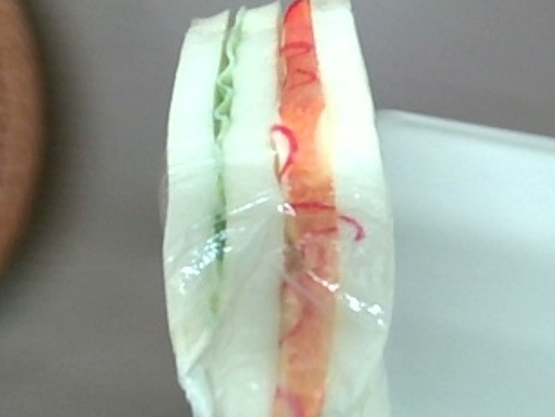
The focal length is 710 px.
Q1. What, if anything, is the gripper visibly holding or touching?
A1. No gripper fingers are visible, so it cannot be determined whether anything is being held or touched.

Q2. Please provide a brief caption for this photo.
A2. Wrapped layered sandwich above a grey surface

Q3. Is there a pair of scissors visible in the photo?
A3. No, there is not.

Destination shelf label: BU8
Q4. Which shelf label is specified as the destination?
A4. BU8

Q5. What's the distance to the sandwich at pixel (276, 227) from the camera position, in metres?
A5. 0.150 m

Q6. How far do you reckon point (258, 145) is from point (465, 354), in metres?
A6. 0.278 m

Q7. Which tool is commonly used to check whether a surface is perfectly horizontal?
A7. A spirit level

